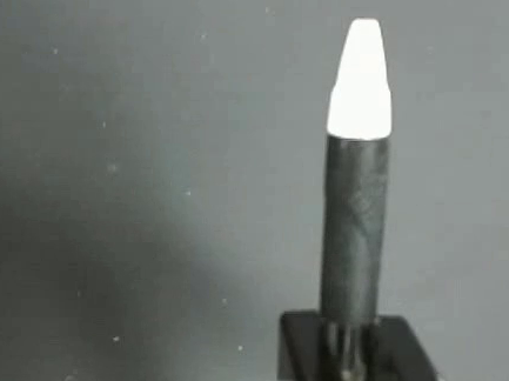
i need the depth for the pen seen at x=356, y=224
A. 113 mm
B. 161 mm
B.
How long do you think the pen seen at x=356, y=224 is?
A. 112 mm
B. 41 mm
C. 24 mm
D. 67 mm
D.
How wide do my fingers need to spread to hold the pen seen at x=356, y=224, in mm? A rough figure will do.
11 mm.
